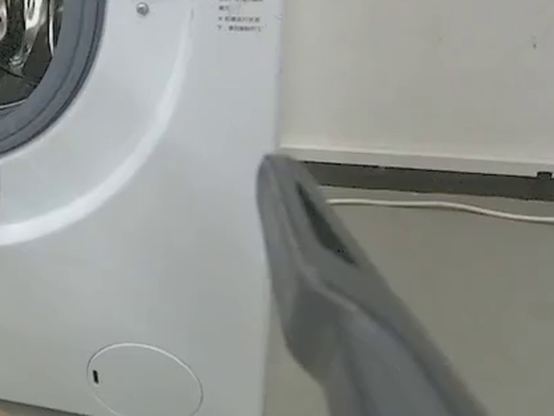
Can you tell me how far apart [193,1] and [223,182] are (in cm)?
13.9

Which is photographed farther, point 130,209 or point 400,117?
point 400,117

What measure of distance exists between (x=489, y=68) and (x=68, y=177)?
69.0cm

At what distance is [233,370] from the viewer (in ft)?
2.014

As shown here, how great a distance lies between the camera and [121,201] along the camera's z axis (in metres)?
0.517

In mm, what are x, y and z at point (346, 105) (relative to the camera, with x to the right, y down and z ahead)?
(102, -159, 1040)

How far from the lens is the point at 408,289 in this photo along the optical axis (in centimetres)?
93.2

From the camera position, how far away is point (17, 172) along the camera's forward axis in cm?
52.6

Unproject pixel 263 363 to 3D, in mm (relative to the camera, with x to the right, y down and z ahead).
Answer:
(-14, 136, 609)

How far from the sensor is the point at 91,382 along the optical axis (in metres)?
0.640

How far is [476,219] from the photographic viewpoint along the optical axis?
3.527ft

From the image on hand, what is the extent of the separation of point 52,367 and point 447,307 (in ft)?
1.673

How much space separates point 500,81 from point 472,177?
15.6 centimetres

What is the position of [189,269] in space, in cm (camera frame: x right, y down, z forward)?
(-7.3, 5.0, 55.2)

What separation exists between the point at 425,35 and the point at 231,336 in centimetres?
58.3

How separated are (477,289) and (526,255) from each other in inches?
4.40

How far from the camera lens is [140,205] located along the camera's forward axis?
519 millimetres

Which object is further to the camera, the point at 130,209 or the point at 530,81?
the point at 530,81

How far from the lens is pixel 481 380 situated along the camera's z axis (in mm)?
808

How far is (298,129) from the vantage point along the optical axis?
1.059 m
